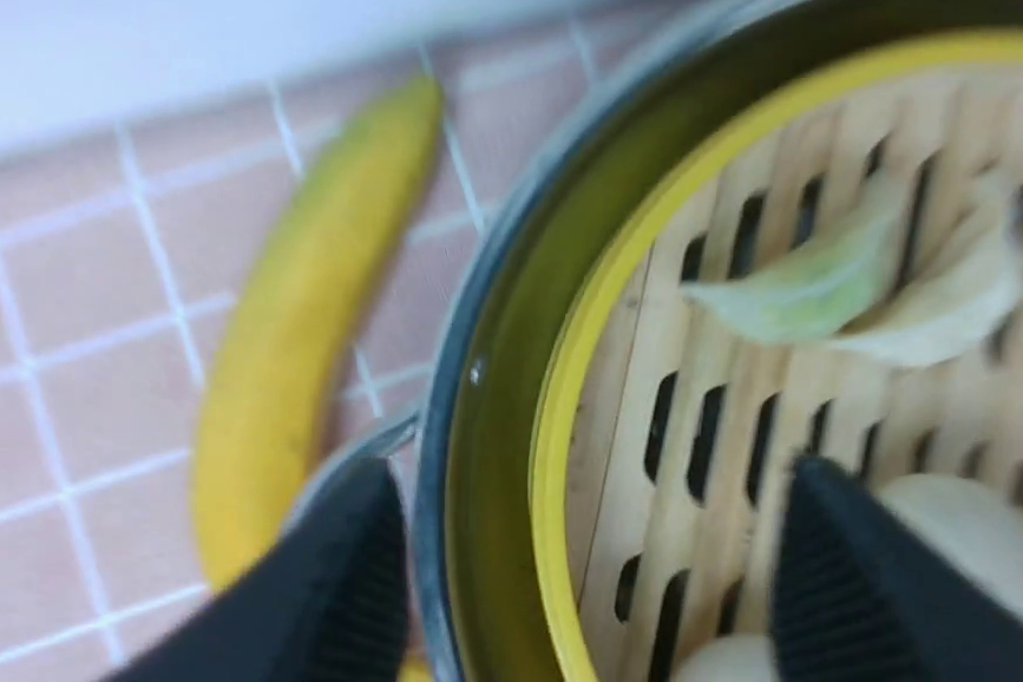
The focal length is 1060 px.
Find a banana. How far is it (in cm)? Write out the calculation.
Pixel: (336, 235)
Edges: (201, 564), (394, 89)
Size in pixels = √((394 − 201)² + (564 − 89)²) = 513 px
Actual size ≈ 13.8 cm
Distance from the camera = focal length × actual size / size in pixels = 1060 × 13.8 / 513 = 28.5 cm
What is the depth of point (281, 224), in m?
0.29
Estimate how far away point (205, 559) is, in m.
0.28
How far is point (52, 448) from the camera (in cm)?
31.3
